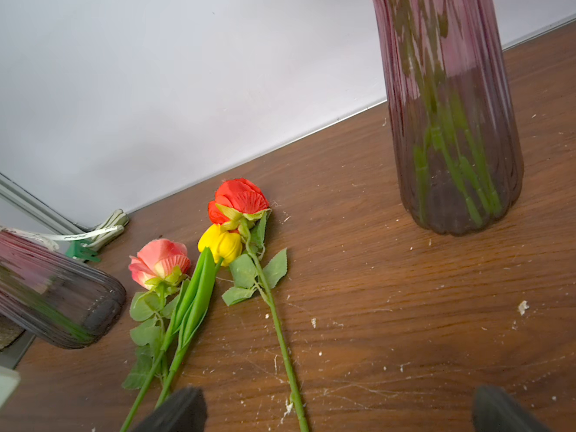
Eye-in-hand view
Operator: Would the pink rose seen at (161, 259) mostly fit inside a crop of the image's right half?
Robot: no
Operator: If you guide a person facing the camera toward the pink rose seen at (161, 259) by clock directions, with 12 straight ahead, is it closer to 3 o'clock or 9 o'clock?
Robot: 3 o'clock
